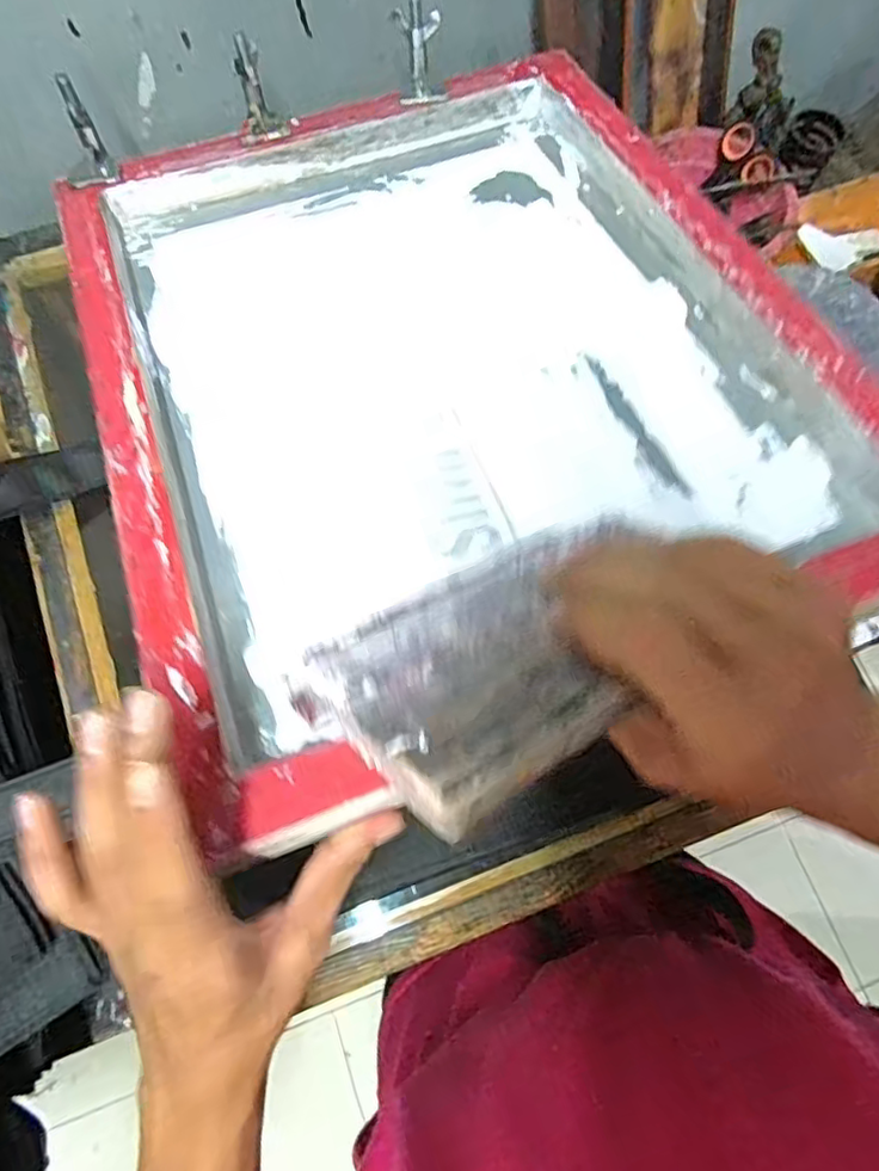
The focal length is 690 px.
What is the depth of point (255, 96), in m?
0.49
